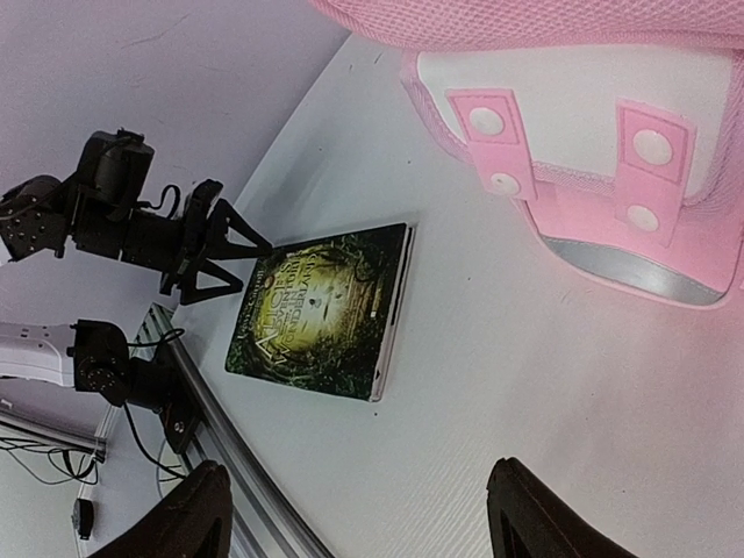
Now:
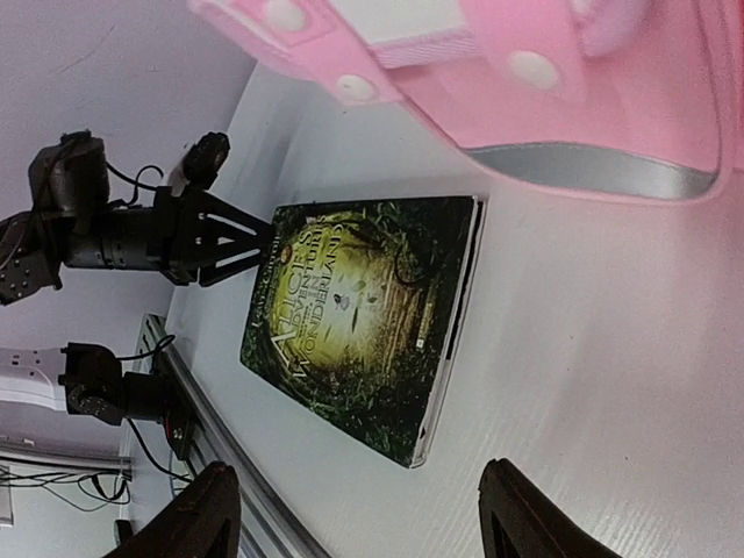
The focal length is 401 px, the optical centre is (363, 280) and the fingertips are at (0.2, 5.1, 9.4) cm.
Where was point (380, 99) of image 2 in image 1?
[515, 195]
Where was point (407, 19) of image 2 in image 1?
[573, 157]
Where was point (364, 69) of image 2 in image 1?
[520, 174]
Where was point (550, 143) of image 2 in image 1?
[604, 246]
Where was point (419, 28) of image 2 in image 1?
[577, 164]
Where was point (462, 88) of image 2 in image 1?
[568, 202]
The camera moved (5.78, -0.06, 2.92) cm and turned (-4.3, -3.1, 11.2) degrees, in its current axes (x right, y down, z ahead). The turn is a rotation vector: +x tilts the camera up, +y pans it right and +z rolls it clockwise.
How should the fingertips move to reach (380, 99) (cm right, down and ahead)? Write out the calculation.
In image 1: (515, 195)
Lens distortion: too large to triangulate
Depth ≈ 11.8 cm
Right of the camera ≈ 0.5 cm
Down from the camera ≈ -5.7 cm
Offset = (right, down, depth) - fingertips = (0.5, -5.7, 11.8) - (0.2, 5.1, 9.4) = (0.3, -10.8, 2.4) cm
Between the fingers? no
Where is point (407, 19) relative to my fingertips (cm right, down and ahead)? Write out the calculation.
In image 1: (573, 157)
Lens distortion: too large to triangulate
Depth ≈ 8.2 cm
Right of the camera ≈ 1.1 cm
Down from the camera ≈ -6.3 cm
Offset = (right, down, depth) - fingertips = (1.1, -6.3, 8.2) - (0.2, 5.1, 9.4) = (0.9, -11.4, -1.2) cm
Between the fingers? no
